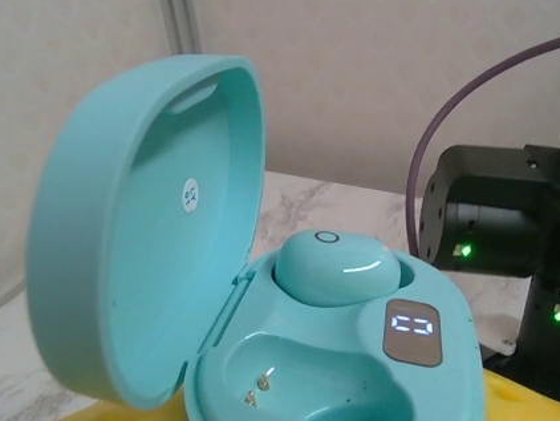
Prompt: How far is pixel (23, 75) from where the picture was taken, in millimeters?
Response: about 616mm

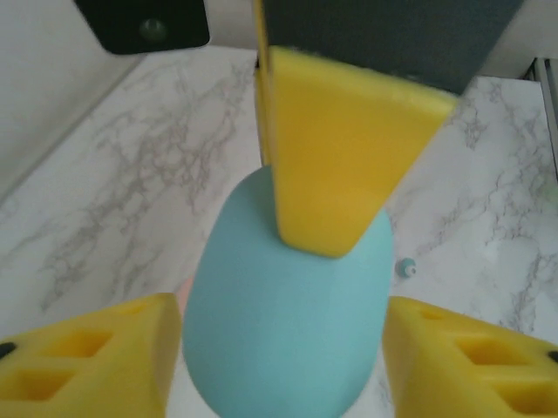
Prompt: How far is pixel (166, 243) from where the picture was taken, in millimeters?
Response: about 411mm

